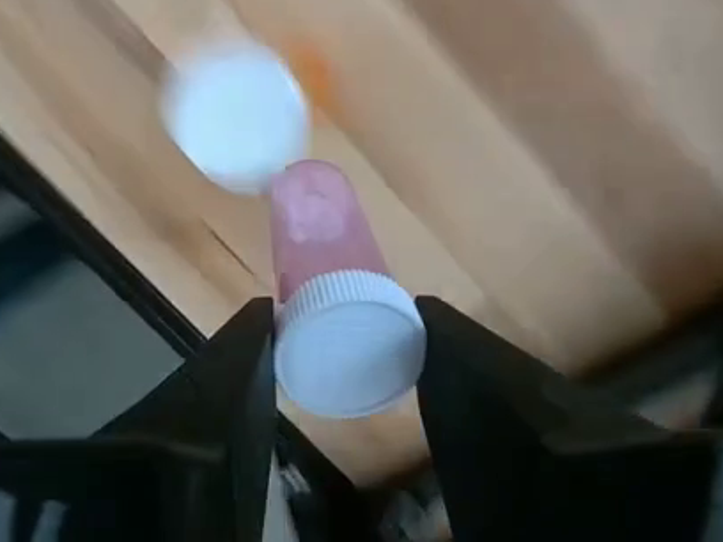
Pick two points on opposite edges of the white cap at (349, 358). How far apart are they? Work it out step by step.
Actual size: about 2.5 cm
Edge pixels: (349, 270), (349, 417)
Apparent size = 417 - 270 = 147 px
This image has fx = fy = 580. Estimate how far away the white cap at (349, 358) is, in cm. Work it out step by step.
Distance = focal length * actual size / apparent size = 580 * 2.5 / 147 = 9.9 cm
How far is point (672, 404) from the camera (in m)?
0.254
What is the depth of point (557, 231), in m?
0.243
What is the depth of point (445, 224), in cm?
25.5
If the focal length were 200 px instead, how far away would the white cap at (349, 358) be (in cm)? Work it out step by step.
Distance = focal length * actual size / apparent size = 200 * 2.5 / 147 = 3.4 cm
